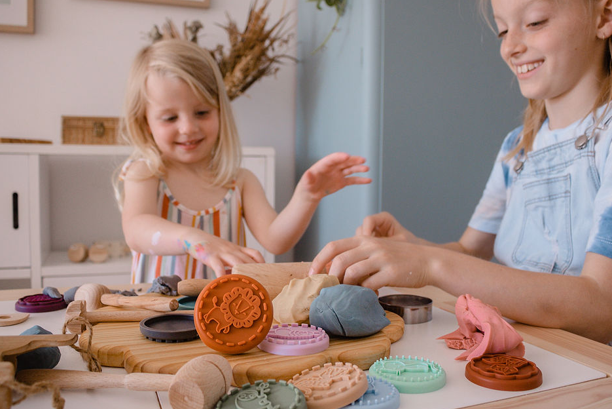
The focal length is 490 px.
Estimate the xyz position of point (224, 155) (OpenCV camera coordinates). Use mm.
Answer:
(-221, -135, 1335)

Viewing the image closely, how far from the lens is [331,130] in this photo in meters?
1.95

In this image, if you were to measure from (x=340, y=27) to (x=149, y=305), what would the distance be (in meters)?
1.54

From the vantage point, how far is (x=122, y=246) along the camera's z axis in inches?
76.3

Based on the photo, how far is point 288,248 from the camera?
133 centimetres

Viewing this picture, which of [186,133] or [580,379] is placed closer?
[580,379]

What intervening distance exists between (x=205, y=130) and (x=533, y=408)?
3.41ft

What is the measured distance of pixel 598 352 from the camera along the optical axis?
1.74 ft

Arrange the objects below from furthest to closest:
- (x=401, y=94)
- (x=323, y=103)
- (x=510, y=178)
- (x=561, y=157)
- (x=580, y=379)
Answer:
(x=323, y=103) > (x=401, y=94) > (x=510, y=178) > (x=561, y=157) > (x=580, y=379)

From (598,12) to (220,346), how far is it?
2.79ft

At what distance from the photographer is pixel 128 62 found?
2.08 meters

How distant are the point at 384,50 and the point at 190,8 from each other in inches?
37.4

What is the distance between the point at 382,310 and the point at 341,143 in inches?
54.1

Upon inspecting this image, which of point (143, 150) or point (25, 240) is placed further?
point (25, 240)

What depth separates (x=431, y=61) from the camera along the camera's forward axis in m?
1.73

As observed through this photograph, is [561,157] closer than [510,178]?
Yes

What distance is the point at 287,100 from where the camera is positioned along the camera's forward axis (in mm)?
2289

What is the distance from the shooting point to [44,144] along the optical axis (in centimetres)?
174

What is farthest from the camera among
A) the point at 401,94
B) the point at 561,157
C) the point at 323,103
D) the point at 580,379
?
the point at 323,103

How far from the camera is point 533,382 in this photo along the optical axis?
0.42 metres

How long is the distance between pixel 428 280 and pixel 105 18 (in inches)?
75.3

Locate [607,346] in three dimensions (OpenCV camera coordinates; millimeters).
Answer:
(336, 158, 542)

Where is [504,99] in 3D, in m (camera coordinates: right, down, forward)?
(0.75, -0.40, 1.84)
